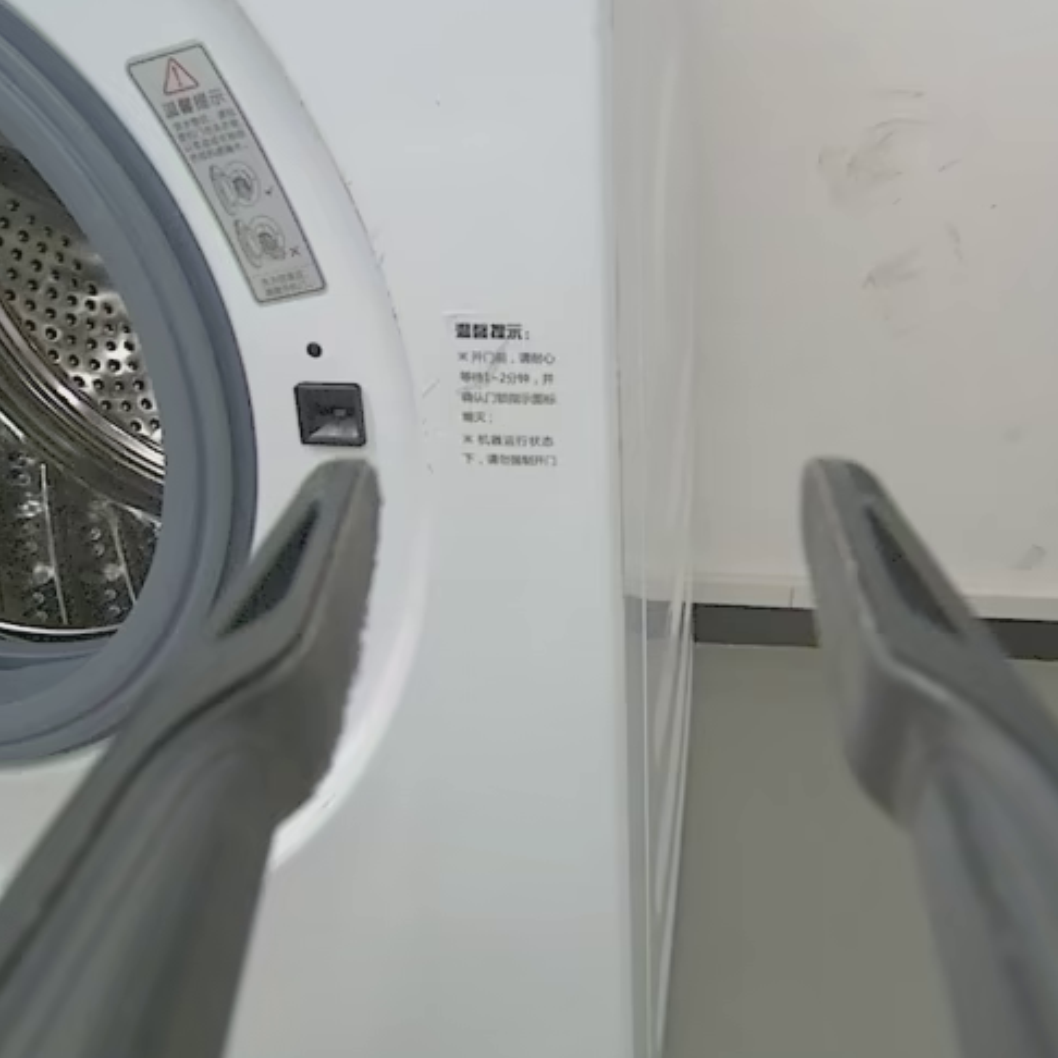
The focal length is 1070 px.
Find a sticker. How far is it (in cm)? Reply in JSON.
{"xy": [177, 75], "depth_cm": 32.8}
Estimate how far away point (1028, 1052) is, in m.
0.07
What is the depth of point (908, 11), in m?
0.84
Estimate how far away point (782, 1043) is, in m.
0.68
